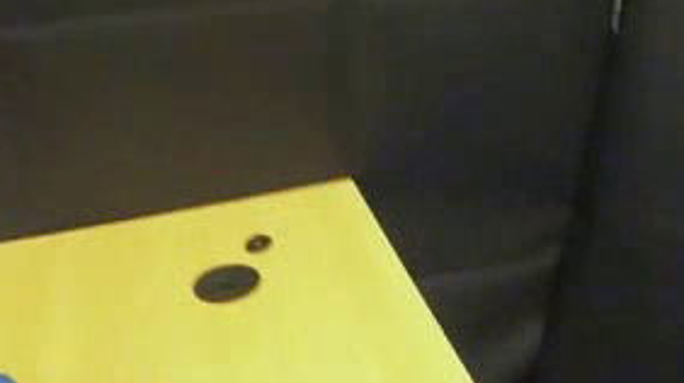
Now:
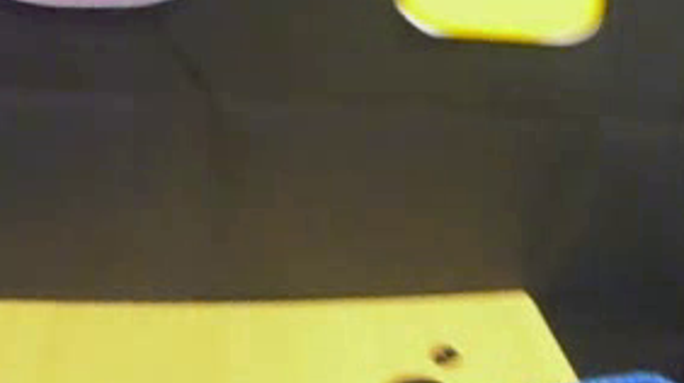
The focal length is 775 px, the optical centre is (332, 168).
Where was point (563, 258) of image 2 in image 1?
[372, 137]
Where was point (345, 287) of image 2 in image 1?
[163, 199]
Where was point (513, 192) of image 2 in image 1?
[296, 78]
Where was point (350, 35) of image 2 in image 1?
out of view
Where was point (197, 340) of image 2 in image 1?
[27, 266]
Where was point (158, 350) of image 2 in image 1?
out of view
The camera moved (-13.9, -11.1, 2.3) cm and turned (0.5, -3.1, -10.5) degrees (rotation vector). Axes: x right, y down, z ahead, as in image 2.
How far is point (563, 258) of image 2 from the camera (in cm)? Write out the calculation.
Same point in image 1: (372, 137)
Lens distortion: too large to triangulate
Depth ≈ 72.7 cm
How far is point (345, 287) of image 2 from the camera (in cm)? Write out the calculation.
Same point in image 1: (163, 199)
Lens distortion: too large to triangulate
Depth ≈ 71.5 cm
